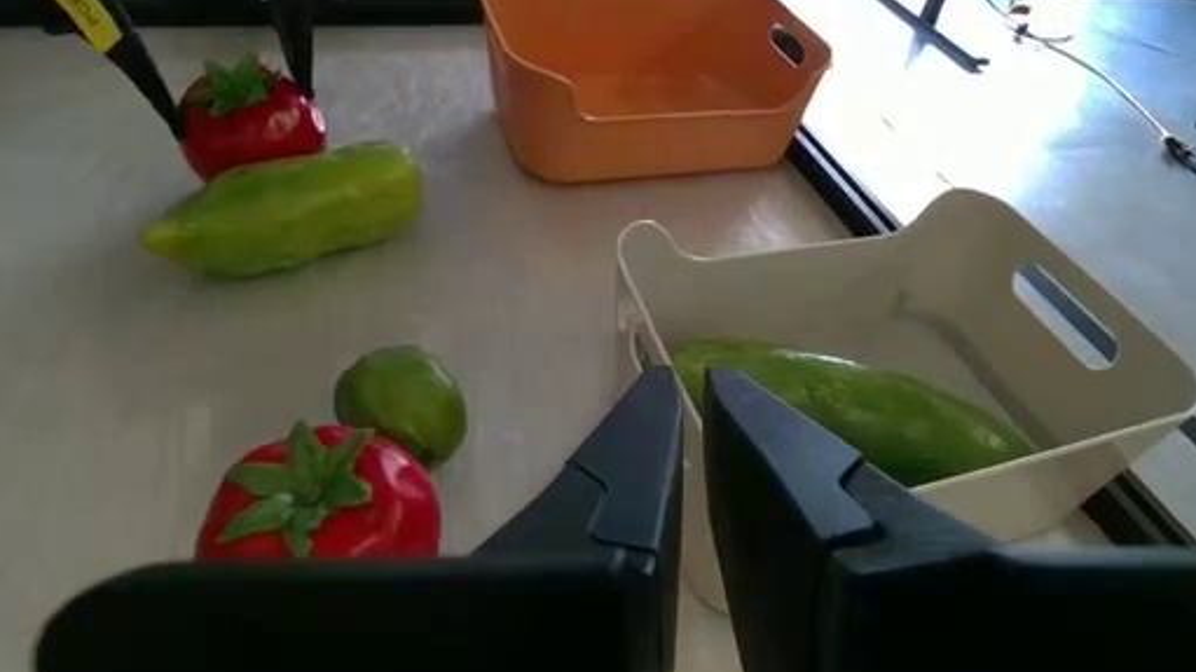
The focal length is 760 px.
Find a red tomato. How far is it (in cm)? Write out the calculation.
Location: (307, 504)
Opposite edges: (216, 491), (434, 491)
Span in pixels = 434 − 216 = 218 px
True span ≈ 6.1 cm
Depth = focal length × true span ÷ span in pixels = 760 × 6.1 ÷ 218 = 21.3 cm
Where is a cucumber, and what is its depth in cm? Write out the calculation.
Location: (293, 209)
Opposite edges: (270, 162), (294, 265)
Span in pixels = √((294 − 270)² + (265 − 162)²) = 106 px
True span ≈ 4.9 cm
Depth = focal length × true span ÷ span in pixels = 760 × 4.9 ÷ 106 = 35.1 cm
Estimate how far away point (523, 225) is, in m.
0.422
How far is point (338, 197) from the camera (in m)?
0.357
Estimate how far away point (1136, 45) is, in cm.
345.8
